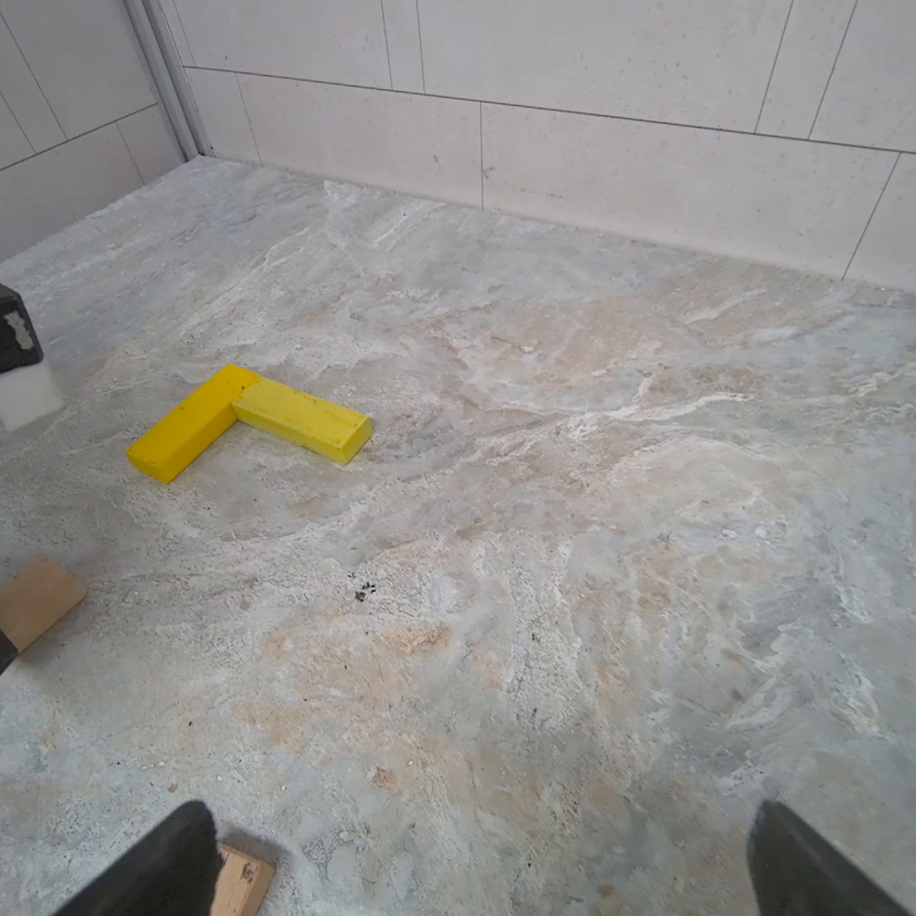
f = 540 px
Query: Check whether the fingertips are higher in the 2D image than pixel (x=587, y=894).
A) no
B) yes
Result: B)
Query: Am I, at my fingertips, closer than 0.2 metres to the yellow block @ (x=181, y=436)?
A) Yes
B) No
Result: B)
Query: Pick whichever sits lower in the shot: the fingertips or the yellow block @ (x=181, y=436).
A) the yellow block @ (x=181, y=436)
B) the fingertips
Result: B)
